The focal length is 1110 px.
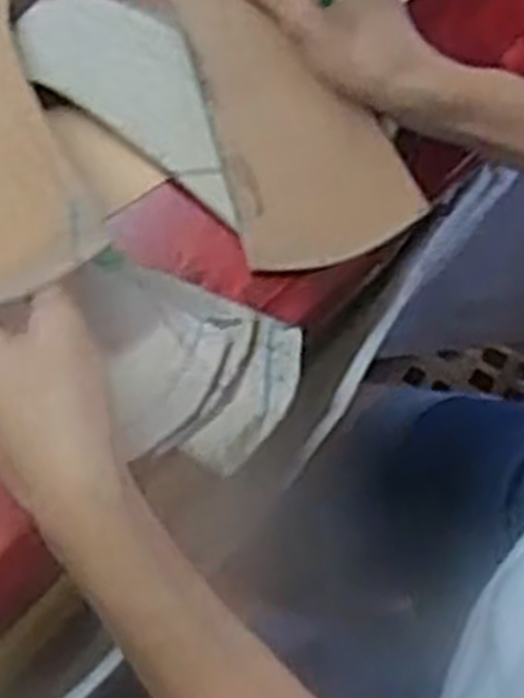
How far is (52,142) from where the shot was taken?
0.498m

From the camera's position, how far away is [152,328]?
0.461 m

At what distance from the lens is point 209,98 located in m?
0.511

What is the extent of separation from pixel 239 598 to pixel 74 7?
1.052ft

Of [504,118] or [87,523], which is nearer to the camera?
[87,523]

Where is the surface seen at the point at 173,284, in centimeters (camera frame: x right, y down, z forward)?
(-3.9, -2.9, 48.4)

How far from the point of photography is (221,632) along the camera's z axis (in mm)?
347

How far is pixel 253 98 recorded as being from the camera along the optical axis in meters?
0.506

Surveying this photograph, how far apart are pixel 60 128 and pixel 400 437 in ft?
0.879

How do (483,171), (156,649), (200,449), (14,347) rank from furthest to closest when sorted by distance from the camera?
(483,171)
(200,449)
(14,347)
(156,649)

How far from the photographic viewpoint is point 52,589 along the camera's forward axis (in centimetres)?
46.2

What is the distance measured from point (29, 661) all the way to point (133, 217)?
192 mm

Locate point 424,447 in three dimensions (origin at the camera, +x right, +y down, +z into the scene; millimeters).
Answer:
(91, 55, 642)

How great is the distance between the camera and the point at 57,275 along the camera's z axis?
0.429 metres

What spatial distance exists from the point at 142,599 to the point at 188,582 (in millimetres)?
15

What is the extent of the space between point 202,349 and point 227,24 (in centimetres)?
16.2

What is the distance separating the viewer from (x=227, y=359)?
46.0 centimetres

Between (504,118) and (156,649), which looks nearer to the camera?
(156,649)

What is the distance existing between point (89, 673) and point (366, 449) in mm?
231

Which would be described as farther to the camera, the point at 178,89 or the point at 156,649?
the point at 178,89

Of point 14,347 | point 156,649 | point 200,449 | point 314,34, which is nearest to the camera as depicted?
point 156,649

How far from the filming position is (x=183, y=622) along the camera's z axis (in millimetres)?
347

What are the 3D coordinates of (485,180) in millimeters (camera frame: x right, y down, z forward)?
(113, -86, 560)
